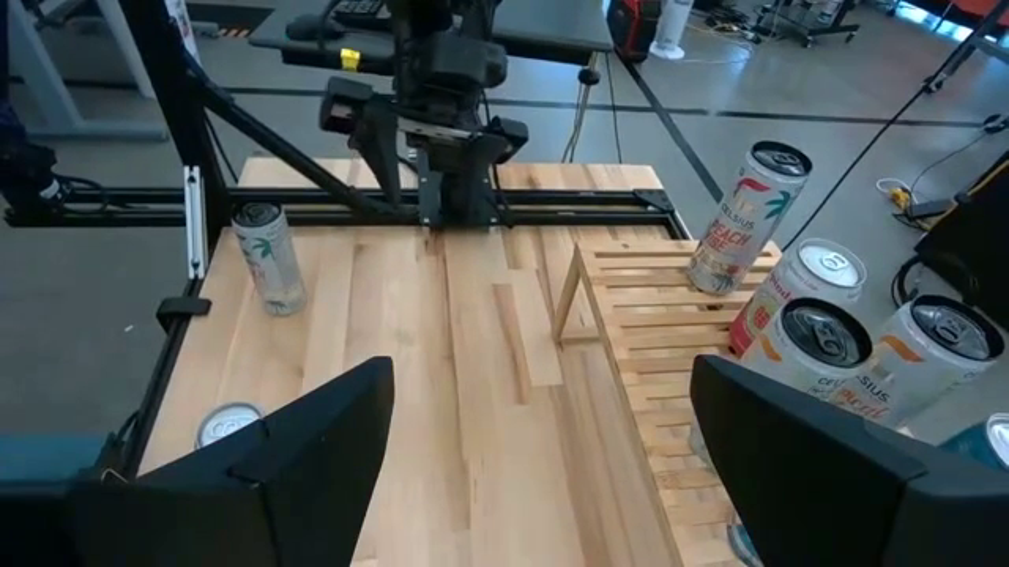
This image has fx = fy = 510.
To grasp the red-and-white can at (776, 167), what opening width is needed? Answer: For the red-and-white can at (776, 167), the width is 54 mm.
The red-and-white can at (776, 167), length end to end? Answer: A ruler laid along the red-and-white can at (776, 167) would read about 159 mm.
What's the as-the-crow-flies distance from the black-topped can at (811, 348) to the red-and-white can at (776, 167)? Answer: The black-topped can at (811, 348) and the red-and-white can at (776, 167) are 210 mm apart.
